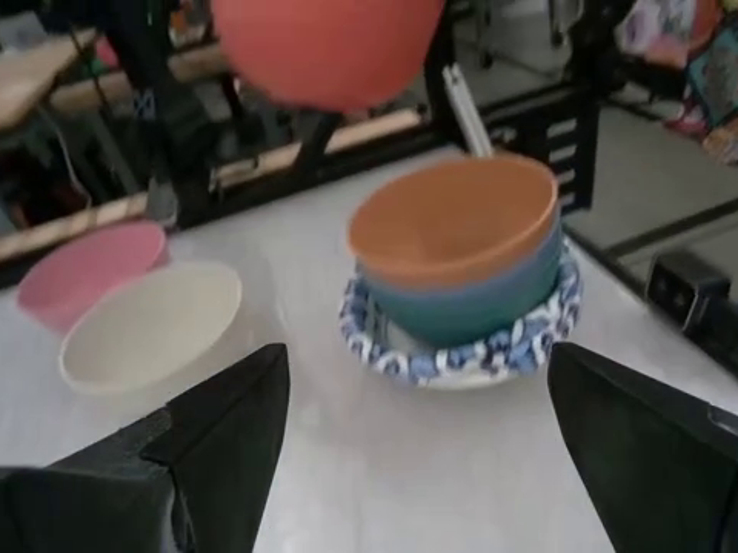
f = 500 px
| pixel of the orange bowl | (457, 215) |
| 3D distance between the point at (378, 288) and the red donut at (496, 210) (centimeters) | Not in this picture |
